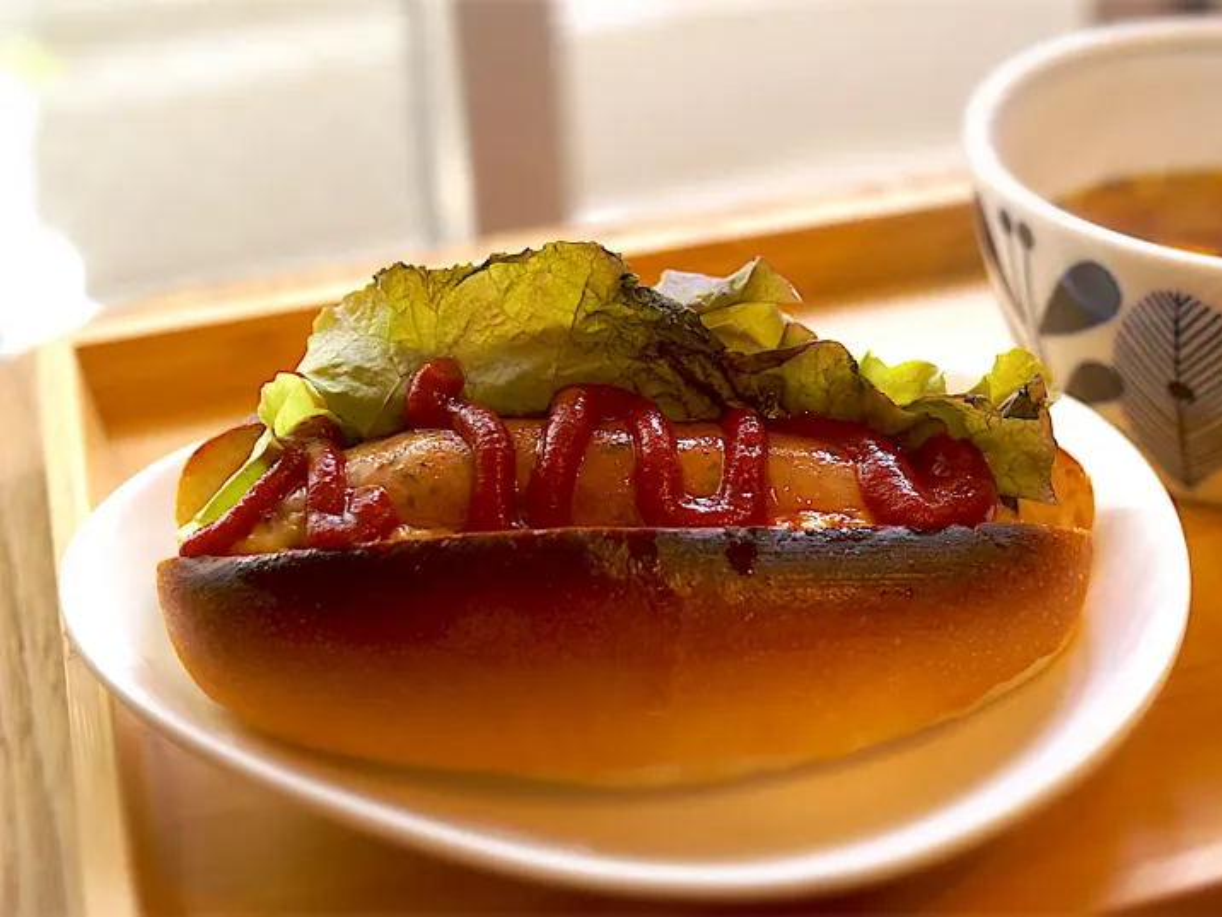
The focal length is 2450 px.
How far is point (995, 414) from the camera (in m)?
0.463
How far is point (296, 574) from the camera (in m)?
0.428
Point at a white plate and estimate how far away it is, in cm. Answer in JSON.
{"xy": [727, 818], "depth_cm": 42.9}
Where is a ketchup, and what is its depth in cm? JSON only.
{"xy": [560, 460], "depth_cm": 44.1}
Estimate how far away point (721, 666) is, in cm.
43.1
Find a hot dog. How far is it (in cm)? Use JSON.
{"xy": [615, 530], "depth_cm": 43.1}
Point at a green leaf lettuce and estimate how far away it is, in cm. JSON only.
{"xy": [635, 352], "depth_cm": 45.9}
